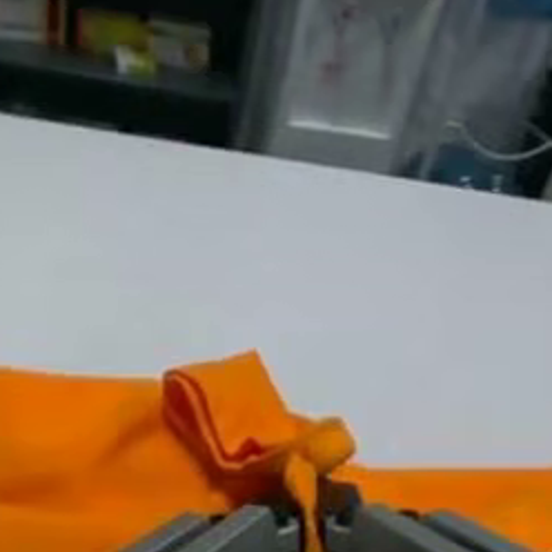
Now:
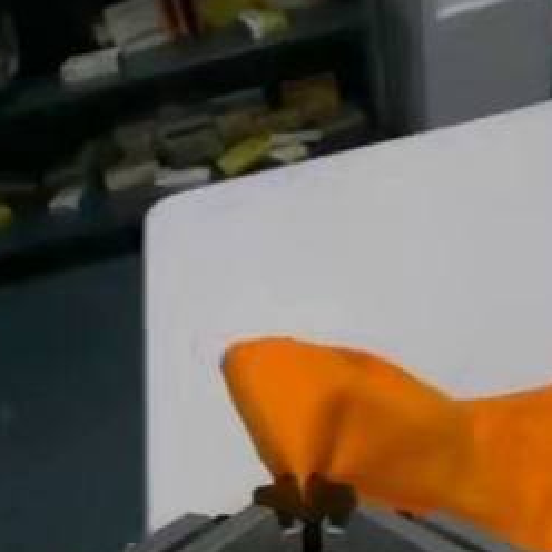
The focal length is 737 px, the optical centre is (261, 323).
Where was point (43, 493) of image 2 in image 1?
out of view
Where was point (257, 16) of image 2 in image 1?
[128, 53]
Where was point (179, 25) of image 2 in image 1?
[57, 32]
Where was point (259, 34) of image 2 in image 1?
[123, 69]
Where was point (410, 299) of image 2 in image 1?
[0, 246]
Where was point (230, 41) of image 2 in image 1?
[98, 66]
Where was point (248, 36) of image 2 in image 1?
[113, 67]
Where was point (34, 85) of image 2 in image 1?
out of view
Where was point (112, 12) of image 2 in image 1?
out of view
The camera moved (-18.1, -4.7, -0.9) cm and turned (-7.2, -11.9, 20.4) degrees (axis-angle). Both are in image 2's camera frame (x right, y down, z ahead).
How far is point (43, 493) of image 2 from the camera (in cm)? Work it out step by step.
Match in image 1: out of view, so can't triangulate
Depth ≈ 150.8 cm
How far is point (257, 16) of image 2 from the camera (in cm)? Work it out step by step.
Match in image 1: (128, 53)
Lens distortion: small
Without the rotation = (128, 53) rotated by (7.2, 11.9, -20.4) degrees = (173, -7)
Shift in x = 173 - 257 = -84 px
Pixels from centre = 173 - 261 = -88 px
Depth = (focal length * move right - pixels from centre * move ahead) / shift = (737 * (-18.1) - (-88) * (-0.9)) / (-84) = (-13339.7 - 79.2) / (-84) = -13418.9 / (-84) = 159.7 cm
